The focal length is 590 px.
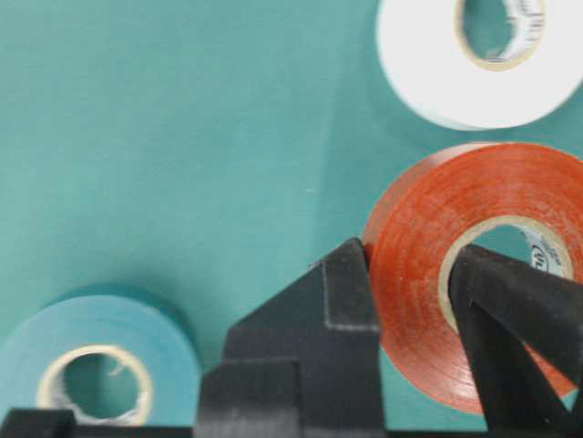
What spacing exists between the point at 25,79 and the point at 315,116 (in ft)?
0.333

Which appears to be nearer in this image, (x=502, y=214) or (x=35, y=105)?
(x=502, y=214)

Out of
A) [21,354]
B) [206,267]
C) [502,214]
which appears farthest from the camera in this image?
[206,267]

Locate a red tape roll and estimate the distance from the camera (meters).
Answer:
[410, 237], 0.146 meters

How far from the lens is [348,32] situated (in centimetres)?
21.6

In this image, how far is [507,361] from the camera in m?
0.133

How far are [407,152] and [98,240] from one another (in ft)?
0.390

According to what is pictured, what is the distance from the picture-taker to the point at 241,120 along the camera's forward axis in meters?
0.215

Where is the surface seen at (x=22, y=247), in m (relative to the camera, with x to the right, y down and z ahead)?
(-0.094, 0.007, 0.209)

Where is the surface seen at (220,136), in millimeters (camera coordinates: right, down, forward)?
(-24, -33, 214)

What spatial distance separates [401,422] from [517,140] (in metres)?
0.122

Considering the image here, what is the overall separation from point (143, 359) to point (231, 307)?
0.124 ft

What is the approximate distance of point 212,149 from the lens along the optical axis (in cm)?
21.5

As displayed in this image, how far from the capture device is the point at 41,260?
0.211 metres

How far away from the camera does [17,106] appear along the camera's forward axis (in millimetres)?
203

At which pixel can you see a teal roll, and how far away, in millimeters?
(92, 366), 218 millimeters

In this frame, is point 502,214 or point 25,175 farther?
point 25,175

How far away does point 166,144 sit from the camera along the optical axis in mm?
212

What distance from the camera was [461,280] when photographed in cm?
14.4
